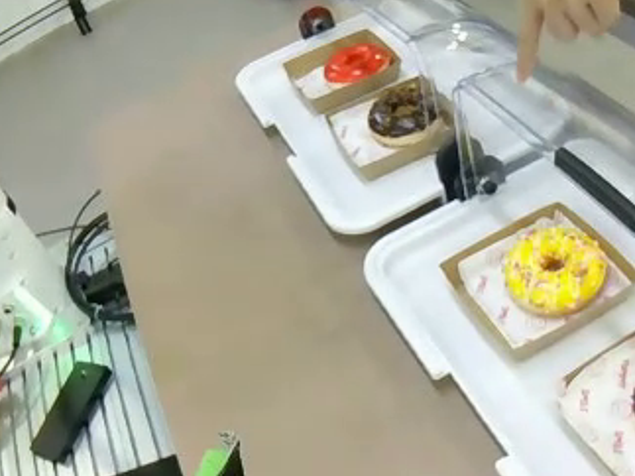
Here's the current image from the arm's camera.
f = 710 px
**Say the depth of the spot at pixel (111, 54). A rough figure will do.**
about 350 cm

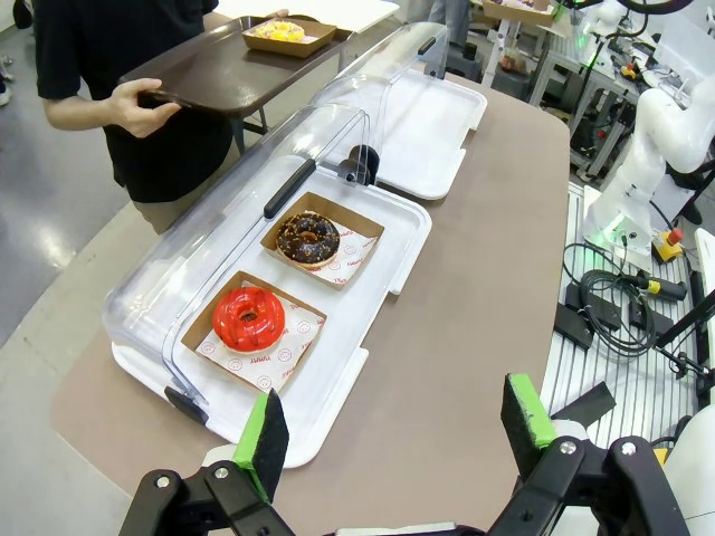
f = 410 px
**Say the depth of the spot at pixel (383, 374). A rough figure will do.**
about 52 cm

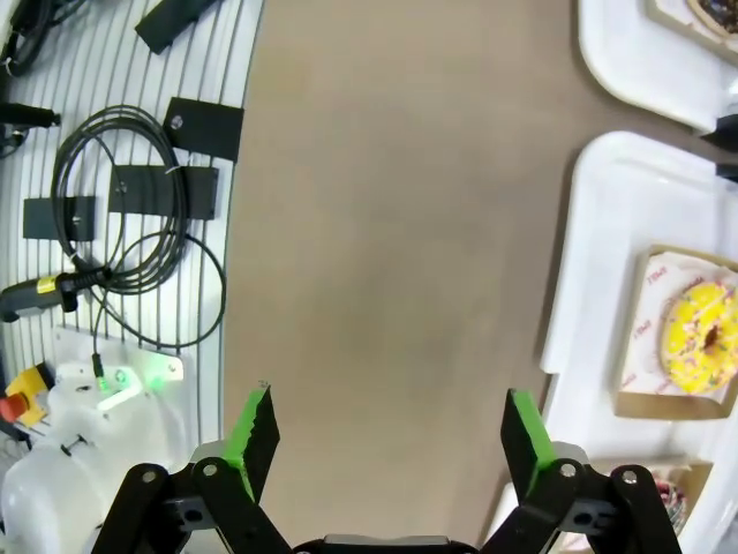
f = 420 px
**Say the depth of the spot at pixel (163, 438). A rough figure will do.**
about 47 cm

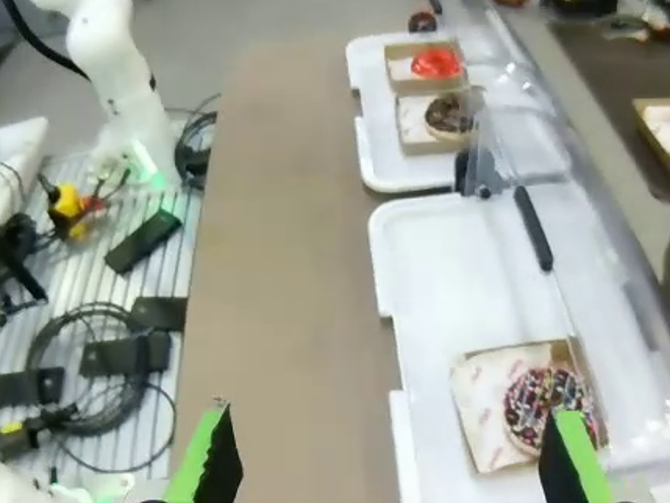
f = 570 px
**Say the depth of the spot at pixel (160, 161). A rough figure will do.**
about 111 cm

